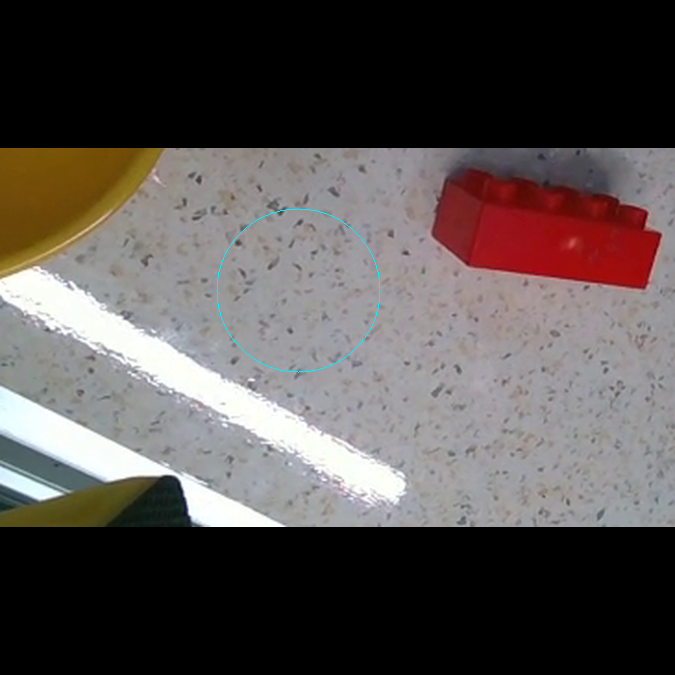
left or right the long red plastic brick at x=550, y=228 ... Right.
